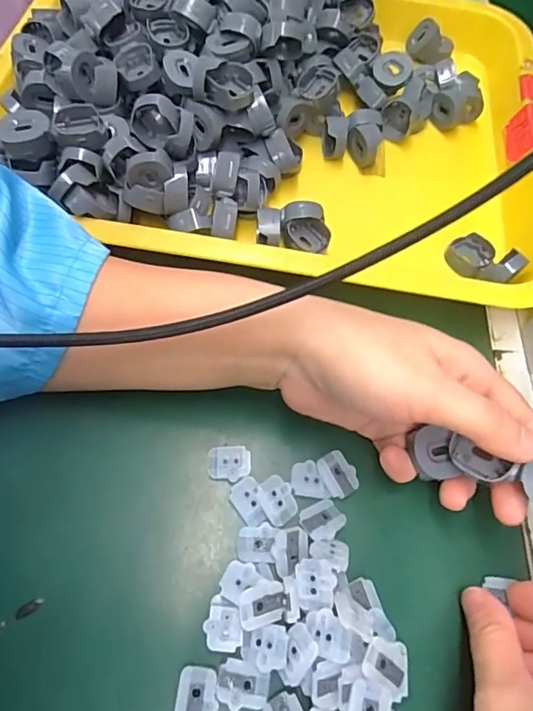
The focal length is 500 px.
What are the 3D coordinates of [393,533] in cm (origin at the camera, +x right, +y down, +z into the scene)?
(6.2, 8.7, 25.0)

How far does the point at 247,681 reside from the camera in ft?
0.704

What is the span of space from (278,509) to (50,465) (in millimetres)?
132

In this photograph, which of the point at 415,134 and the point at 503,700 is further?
the point at 415,134

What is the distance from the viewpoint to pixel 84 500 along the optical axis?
290mm

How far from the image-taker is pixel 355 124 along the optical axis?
0.336m

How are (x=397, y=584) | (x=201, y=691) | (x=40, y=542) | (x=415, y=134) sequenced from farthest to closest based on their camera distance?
(x=415, y=134) > (x=40, y=542) > (x=397, y=584) > (x=201, y=691)

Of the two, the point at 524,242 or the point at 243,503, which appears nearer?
the point at 243,503

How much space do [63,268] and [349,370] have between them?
5.26 inches

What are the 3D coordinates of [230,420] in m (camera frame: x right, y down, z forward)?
(-0.020, 0.036, 0.284)

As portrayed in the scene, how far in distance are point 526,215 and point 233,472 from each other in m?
0.232

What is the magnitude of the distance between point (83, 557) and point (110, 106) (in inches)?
10.53

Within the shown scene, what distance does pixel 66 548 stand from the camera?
0.289 m

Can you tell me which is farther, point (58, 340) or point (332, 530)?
point (332, 530)

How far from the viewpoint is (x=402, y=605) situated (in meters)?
0.233

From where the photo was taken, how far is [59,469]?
282mm

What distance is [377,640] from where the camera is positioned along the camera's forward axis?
21.2 centimetres

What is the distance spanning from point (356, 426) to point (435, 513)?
5.8 centimetres

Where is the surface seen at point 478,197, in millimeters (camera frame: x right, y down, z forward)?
(75, -56, 173)

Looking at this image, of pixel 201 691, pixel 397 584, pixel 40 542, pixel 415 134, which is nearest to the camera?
pixel 201 691

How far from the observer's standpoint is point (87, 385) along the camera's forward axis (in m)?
0.245

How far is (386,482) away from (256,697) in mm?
110

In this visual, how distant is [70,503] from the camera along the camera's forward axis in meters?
0.288
